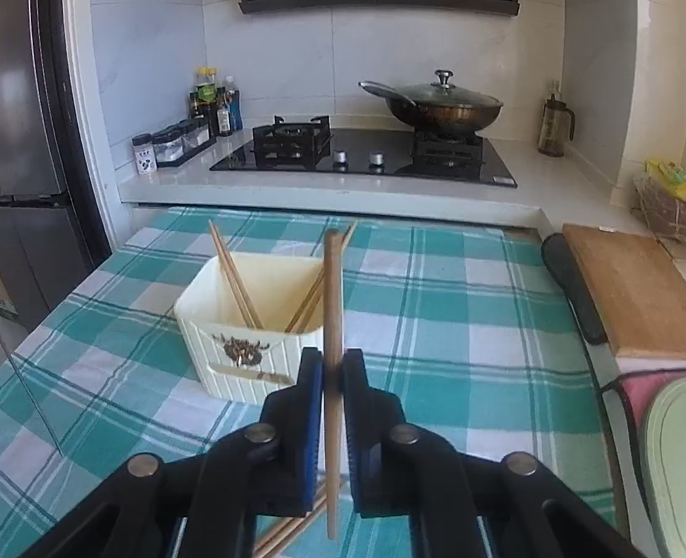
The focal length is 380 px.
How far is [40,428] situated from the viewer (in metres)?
0.345

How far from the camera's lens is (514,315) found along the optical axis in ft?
1.727

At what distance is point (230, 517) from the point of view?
0.052 m

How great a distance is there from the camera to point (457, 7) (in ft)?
2.899

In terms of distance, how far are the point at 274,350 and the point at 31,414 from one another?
373 mm

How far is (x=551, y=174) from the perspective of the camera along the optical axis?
2.833 ft

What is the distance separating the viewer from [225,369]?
1.256 ft

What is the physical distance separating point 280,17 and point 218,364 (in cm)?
119.2

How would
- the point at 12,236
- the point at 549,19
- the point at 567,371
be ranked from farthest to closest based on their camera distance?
1. the point at 12,236
2. the point at 549,19
3. the point at 567,371

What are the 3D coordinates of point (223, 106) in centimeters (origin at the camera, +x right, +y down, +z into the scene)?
(-41.1, -59.0, 116.2)

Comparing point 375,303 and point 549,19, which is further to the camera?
point 549,19

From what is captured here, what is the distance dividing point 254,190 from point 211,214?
117mm

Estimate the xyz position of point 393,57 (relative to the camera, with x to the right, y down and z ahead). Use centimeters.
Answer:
(17.3, -72.2, 108.7)

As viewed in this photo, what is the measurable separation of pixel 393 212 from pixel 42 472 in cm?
75.5

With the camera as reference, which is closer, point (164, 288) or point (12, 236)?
point (164, 288)

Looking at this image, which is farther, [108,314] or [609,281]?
[108,314]

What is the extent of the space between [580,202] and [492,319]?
435mm

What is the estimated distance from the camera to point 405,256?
0.668m

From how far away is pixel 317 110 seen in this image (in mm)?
1238

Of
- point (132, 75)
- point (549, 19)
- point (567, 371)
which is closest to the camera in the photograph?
point (567, 371)

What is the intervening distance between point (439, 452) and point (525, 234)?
0.753m

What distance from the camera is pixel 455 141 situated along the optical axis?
892 millimetres

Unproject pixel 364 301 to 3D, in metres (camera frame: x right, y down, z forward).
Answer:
(0.032, 0.034, 0.567)
